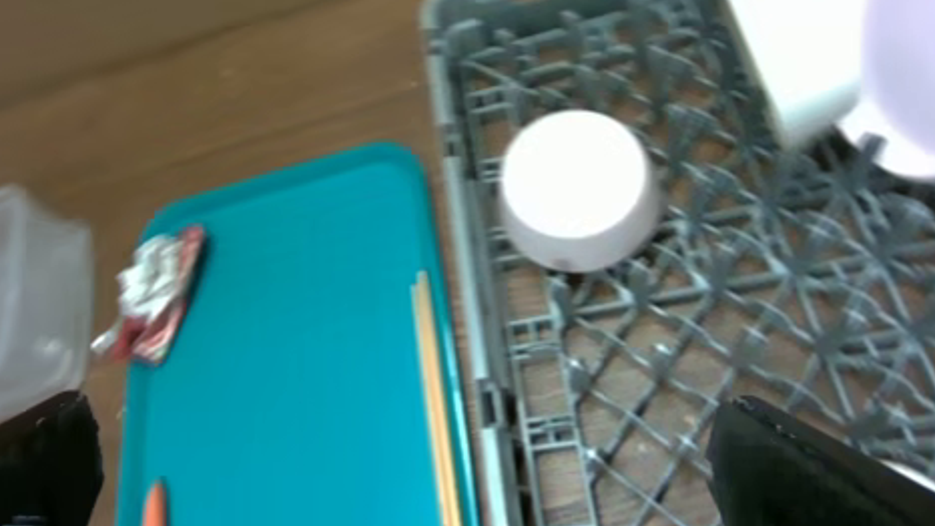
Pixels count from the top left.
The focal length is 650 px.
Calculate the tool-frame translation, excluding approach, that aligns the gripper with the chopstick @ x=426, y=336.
1.4cm right / 25.3cm down.
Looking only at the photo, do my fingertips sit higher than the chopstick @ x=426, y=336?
No.
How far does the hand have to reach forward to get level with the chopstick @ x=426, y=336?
35.8cm.
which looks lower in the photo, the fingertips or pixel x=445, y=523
Pixel x=445, y=523.
